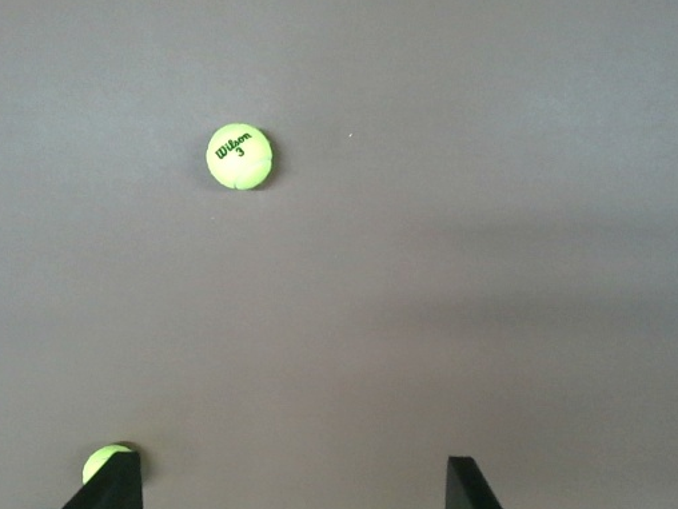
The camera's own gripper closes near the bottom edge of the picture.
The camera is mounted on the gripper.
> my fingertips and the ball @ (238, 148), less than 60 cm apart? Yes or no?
Yes.
